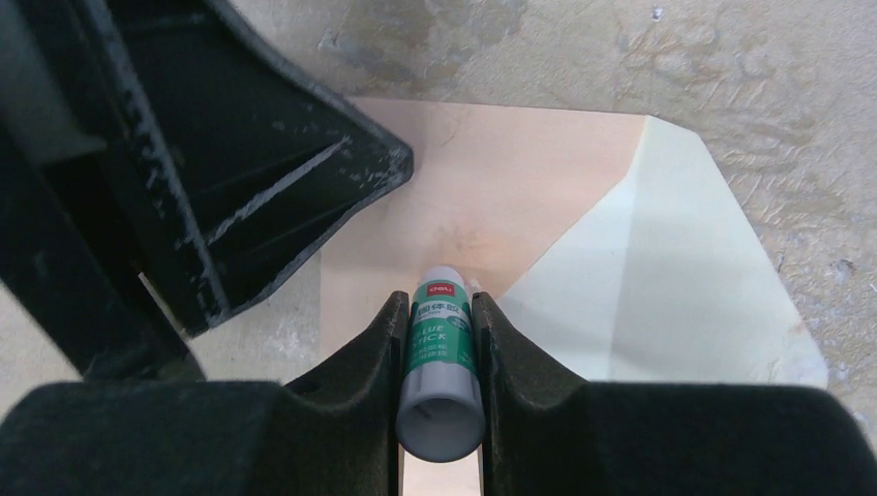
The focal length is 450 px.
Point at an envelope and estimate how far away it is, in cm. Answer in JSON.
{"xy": [497, 197], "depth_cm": 16.2}
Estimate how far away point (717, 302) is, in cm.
16.7
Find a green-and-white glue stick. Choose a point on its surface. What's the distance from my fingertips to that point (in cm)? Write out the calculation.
Where the fingertips would meet: pixel (441, 333), depth ≈ 14.8 cm
Green-and-white glue stick: pixel (439, 357), depth ≈ 9.8 cm
Forward = object depth - fingertip depth = 9.8 - 14.8 = -5.0 cm
Right of the fingertips ≈ 0.0 cm
Down from the fingertips ≈ -0.4 cm
Distance = √(forward² + right² + down²) = √((-5.0)² + 0.0² + (-0.4)²) = 5.0 cm
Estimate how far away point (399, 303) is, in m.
0.13
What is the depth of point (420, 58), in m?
0.15
